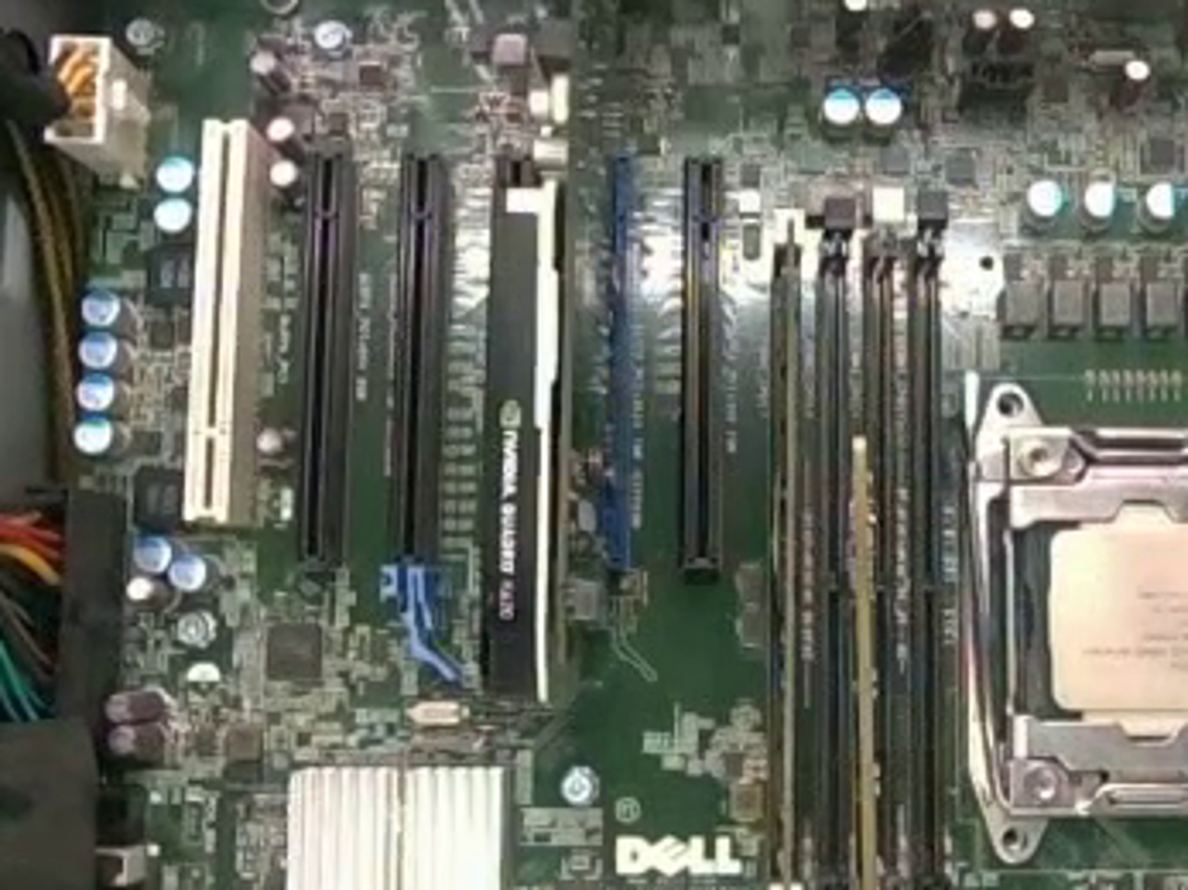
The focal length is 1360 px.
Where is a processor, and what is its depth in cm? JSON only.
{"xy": [1138, 614], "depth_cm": 28.9}
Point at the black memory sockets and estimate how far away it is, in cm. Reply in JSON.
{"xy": [922, 542], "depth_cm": 29.3}
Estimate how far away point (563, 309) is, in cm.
22.7
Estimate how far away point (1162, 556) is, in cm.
29.1
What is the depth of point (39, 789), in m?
0.240
